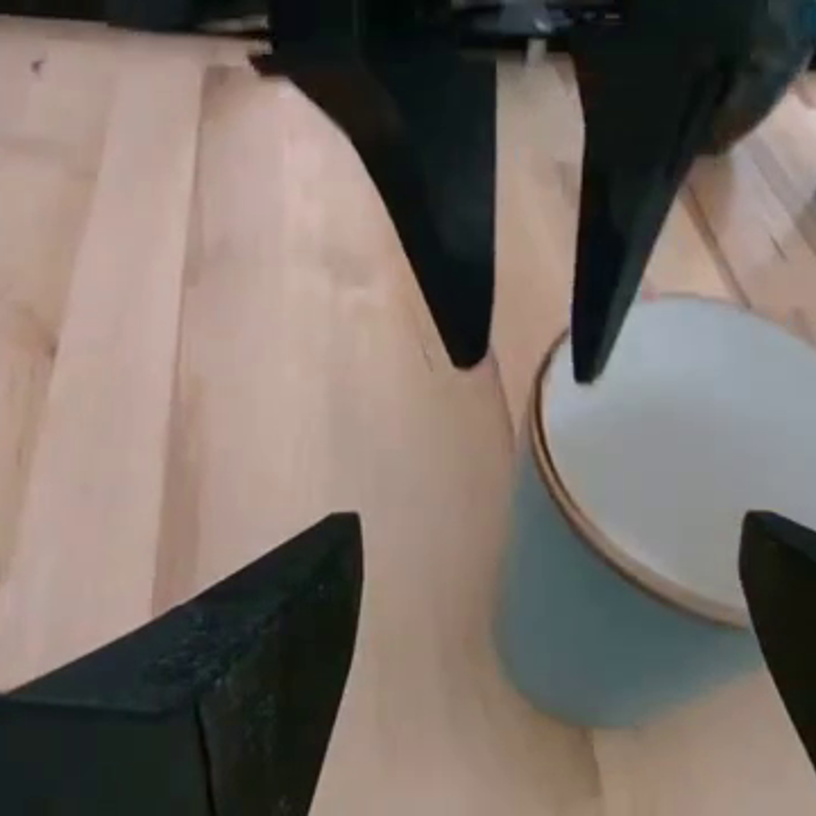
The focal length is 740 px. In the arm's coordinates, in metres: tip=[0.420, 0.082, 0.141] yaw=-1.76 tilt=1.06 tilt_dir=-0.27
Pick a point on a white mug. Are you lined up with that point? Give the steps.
White mug: at (726, 427)
Going straight down, the gripper lands at: (454, 787)
Offset right in the image ≈ 0.052 m
Offset up in the image ≈ 0.055 m
Image right, in the arm's axes = (cos(yaw), sin(yaw)) = (cos(-1.76), sin(-1.76)) = (-0.188, -0.982)
Image up, in the arm's axes = (-sin(yaw), cos(yaw)) = (0.982, -0.188)
Move = offset right * image right + offset up * image up = 0.052 * (-0.188, -0.982) + 0.055 * (0.982, -0.188) = (0.044, -0.061) m
Target = tip + move = (0.420, 0.082) + (0.044, -0.061) = (0.464, 0.021) m
Length of the move = sqrt(0.044^2 + (-0.061)^2) = 0.075 m
Lined up (within 0.02 m)? 0.075 >= 0.02, so no
